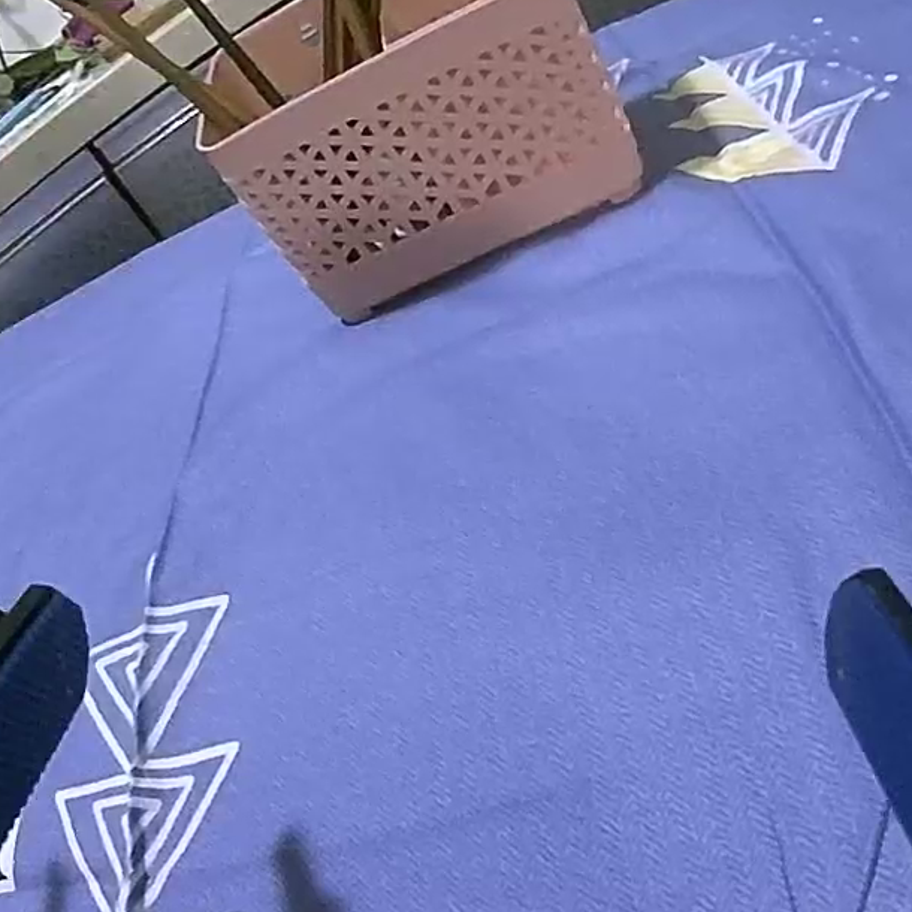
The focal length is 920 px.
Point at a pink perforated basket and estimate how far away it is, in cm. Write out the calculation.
Position in the image: (482, 129)
Opposite edges: (235, 194), (589, 34)
Span in the image = sqrt((589 - 235)^2 + (194 - 34)^2) = 388 px
Actual span: about 15.6 cm
Distance = focal length * actual span / span in the image = 920 * 15.6 / 388 = 37.0 cm
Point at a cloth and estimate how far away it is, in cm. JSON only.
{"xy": [456, 885], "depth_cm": 20.1}
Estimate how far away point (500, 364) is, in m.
0.339
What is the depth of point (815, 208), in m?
0.310
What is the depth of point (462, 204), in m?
0.376
